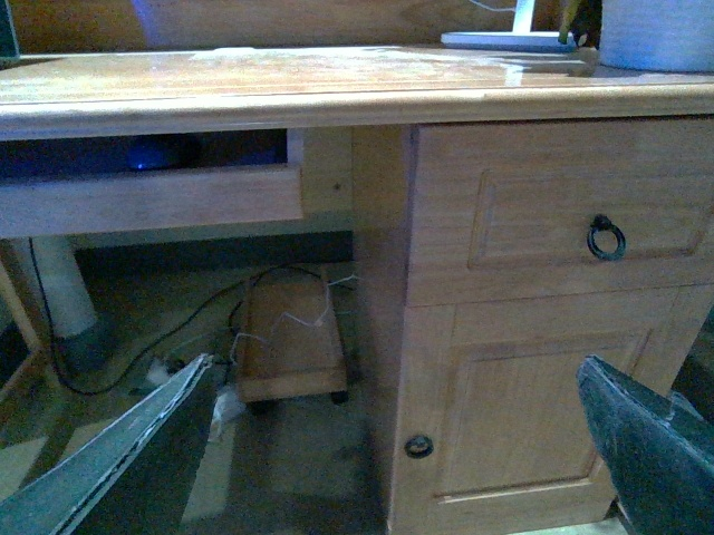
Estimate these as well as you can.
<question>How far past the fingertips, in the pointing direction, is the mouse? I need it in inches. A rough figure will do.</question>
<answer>12</answer>
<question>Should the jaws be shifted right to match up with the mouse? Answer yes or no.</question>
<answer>no</answer>
